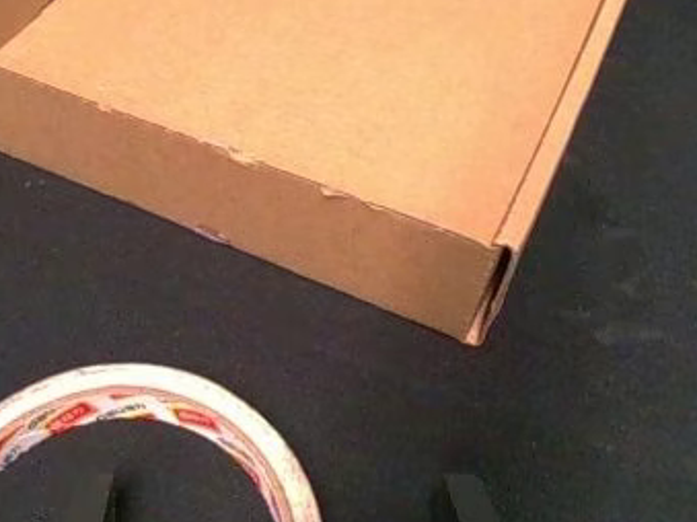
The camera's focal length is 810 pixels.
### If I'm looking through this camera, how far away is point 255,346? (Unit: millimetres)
212 millimetres

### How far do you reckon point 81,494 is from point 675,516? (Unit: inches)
5.3 inches

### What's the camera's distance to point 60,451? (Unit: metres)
0.190 metres

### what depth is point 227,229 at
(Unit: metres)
0.228 metres

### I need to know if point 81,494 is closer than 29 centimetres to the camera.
yep

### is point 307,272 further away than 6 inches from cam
yep

